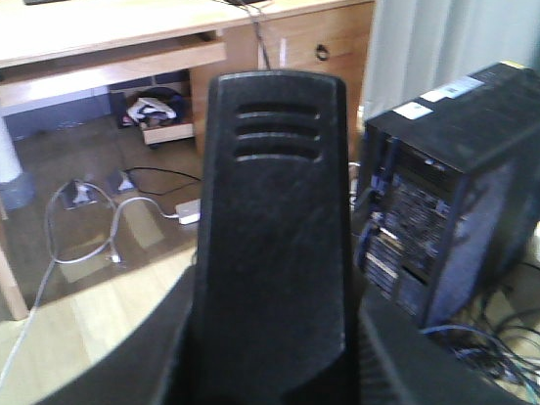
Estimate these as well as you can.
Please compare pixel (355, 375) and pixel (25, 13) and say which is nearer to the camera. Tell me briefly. Should be pixel (355, 375).
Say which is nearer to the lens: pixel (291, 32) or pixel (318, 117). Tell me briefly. pixel (318, 117)
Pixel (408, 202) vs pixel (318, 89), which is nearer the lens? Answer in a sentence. The closer one is pixel (318, 89).
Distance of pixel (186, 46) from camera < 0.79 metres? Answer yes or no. No
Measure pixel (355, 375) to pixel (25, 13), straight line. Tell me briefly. Approximately 1.323 metres.
